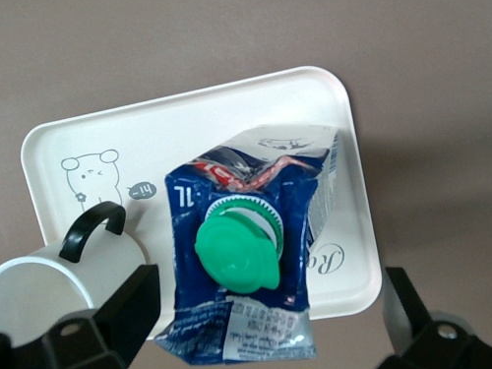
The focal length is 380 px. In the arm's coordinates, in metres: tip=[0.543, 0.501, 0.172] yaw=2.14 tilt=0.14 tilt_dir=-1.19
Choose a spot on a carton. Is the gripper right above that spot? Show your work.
Carton: at (244, 245)
Where the gripper would land: (275, 276)
Error right in the image ≈ -0.005 m
Error up in the image ≈ 0.026 m
Image right, in the arm's axes = (cos(yaw), sin(yaw)) = (cos(2.14), sin(2.14)) = (-0.539, 0.842)
Image up, in the arm's axes = (-sin(yaw), cos(yaw)) = (-0.842, -0.539)
Move = error right · image right + error up · image up = -0.005 · (-0.539, 0.842) + 0.026 · (-0.842, -0.539) = (-0.019, -0.018) m
Target = tip + move = (0.543, 0.501) + (-0.019, -0.018) = (0.524, 0.483) m
Distance to move = √((-0.019)² + (-0.018)²) = 0.026 m
Lined up (within 0.02 m)? 0.026 ≥ 0.02, so no
